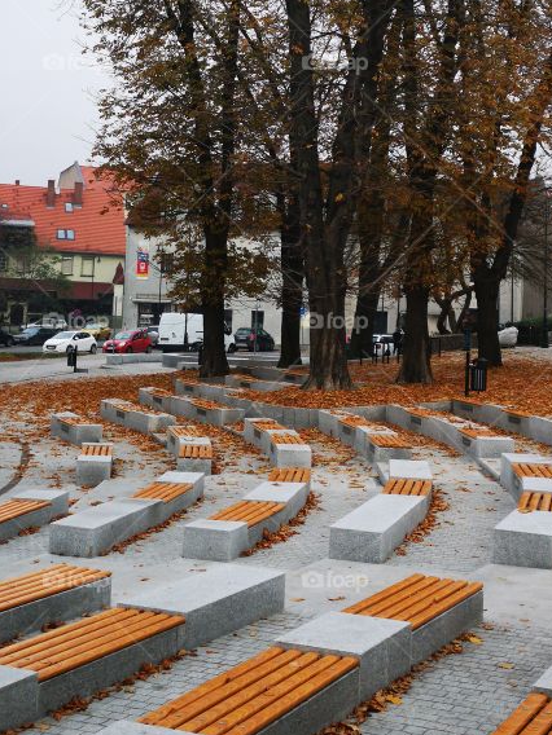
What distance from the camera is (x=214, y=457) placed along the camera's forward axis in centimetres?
1722

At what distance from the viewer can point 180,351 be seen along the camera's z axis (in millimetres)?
57283

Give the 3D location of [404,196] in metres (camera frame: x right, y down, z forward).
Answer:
(2.66, -3.55, 25.11)

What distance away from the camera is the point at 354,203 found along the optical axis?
24618mm

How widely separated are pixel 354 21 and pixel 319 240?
4.50 m

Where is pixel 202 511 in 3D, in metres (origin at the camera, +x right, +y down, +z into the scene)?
(-0.79, 1.55, 13.65)

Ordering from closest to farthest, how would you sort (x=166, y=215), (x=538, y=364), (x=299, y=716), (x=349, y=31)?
(x=299, y=716), (x=349, y=31), (x=166, y=215), (x=538, y=364)

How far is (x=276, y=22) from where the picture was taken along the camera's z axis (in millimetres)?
25030

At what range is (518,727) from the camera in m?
5.92

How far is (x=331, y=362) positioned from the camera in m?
25.1

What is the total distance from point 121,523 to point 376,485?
4.32m

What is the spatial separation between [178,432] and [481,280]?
1657cm

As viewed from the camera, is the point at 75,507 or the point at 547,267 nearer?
the point at 75,507

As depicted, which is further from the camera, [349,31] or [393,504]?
[349,31]

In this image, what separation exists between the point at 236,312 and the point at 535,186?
40.5 m

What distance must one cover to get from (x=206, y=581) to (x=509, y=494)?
6.20m

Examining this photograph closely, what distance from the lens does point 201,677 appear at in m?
7.66

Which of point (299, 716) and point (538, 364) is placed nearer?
point (299, 716)

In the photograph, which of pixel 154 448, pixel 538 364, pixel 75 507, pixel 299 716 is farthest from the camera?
pixel 538 364

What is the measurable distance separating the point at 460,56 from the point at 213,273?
7.32 metres

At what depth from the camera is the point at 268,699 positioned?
6.26 m

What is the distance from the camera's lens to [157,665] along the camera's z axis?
787 centimetres

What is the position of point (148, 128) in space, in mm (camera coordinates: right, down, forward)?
(-2831, -5304, 26991)
